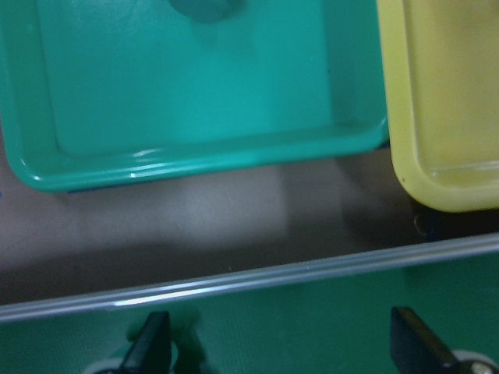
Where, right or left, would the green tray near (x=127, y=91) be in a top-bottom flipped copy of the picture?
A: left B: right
A
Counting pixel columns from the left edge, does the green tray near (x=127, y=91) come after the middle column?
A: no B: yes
A
